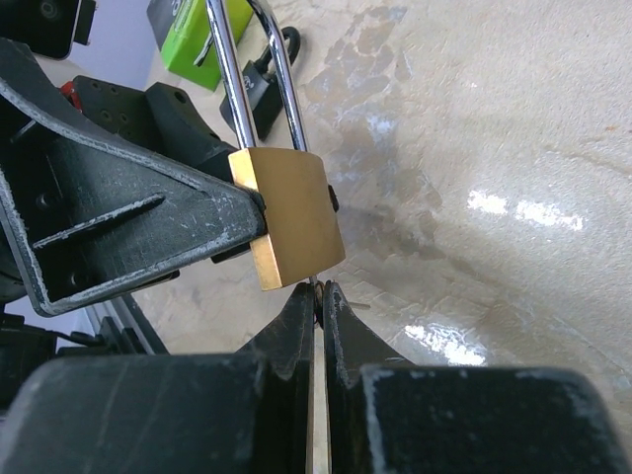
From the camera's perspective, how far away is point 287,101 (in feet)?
0.526

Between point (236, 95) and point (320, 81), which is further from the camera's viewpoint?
point (320, 81)

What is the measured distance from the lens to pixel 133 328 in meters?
0.494

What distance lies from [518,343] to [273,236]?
0.340ft

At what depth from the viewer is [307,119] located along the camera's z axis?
278 mm

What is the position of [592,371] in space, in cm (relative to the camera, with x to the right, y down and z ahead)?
(9.1, 4.4, 13.0)

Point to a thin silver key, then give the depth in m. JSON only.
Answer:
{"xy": [313, 279], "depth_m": 0.143}

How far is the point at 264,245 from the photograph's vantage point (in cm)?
12.2

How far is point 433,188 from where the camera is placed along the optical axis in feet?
0.623

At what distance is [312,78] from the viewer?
283 mm

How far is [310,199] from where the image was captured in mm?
146

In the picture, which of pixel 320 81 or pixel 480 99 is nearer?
pixel 480 99

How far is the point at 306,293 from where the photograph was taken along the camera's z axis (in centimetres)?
12.4

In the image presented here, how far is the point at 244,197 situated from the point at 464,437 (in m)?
0.097

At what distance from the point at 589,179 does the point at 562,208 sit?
13mm

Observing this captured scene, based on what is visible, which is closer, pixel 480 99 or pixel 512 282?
pixel 512 282

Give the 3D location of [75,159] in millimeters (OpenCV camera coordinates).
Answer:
(-87, -29, 135)

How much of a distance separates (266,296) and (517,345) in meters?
0.176
